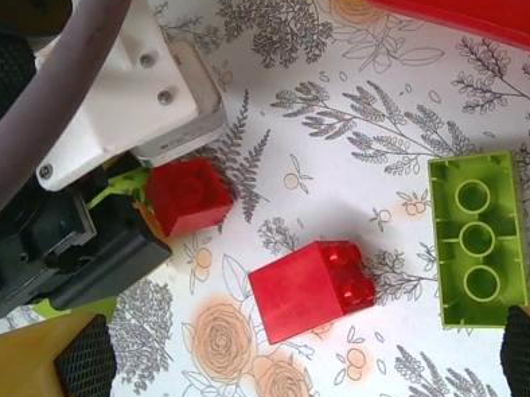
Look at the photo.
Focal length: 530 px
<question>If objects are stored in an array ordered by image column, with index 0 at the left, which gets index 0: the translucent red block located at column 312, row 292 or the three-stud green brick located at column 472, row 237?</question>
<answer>The translucent red block.</answer>
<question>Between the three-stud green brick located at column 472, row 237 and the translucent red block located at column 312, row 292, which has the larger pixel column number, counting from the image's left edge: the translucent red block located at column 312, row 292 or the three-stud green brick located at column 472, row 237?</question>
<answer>The three-stud green brick.</answer>
